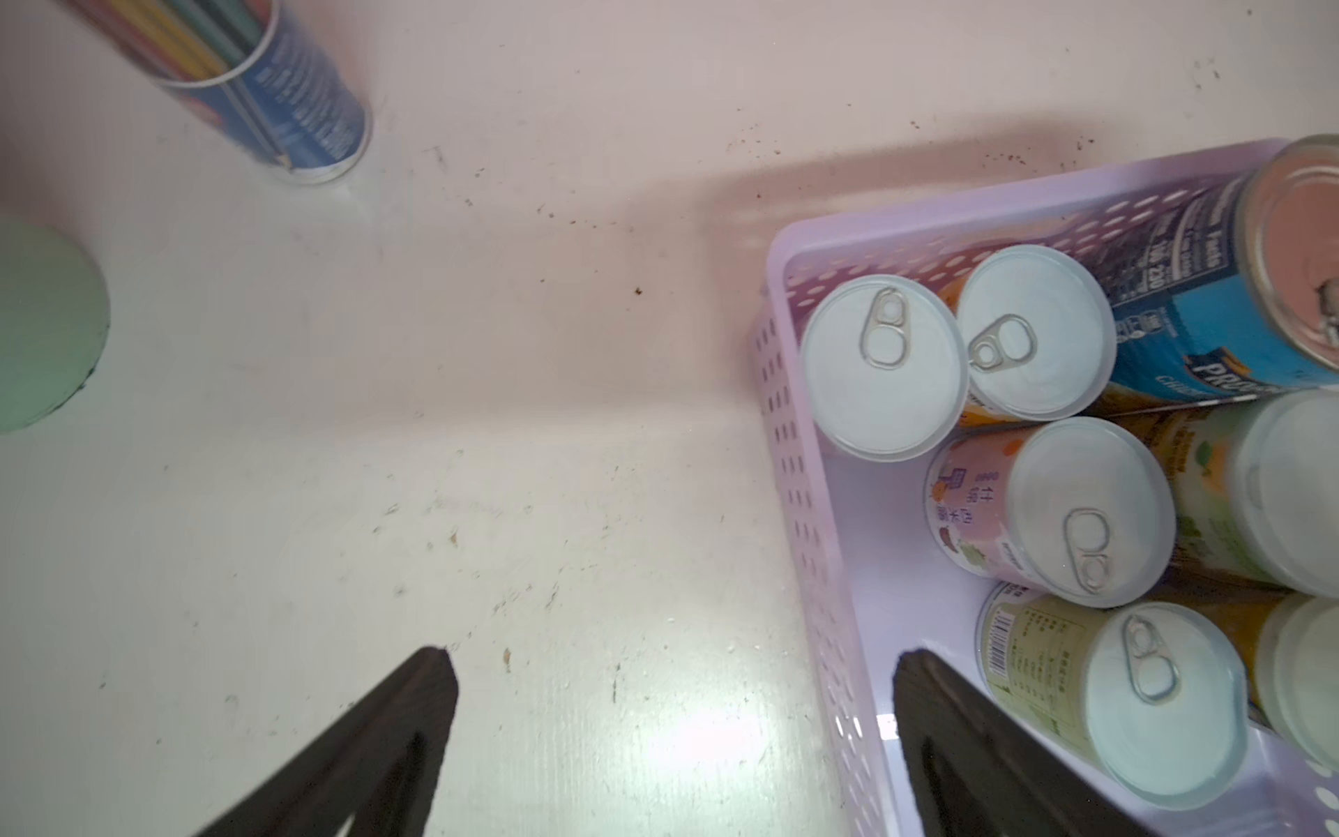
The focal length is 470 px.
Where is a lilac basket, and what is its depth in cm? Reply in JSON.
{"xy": [890, 600], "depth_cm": 25.2}
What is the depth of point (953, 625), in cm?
25.3
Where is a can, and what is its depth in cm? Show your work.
Position in the image: (1048, 503)
Opposite edges: (1028, 586), (1076, 417)
Size in pixels = sqrt((1076 - 1028)^2 + (586 - 417)^2) = 176 px
Actual size: about 7.3 cm
Distance = focal length * actual size / size in pixels = 470 * 7.3 / 176 = 19.5 cm
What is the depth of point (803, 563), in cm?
23.2
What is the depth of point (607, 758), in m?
0.23
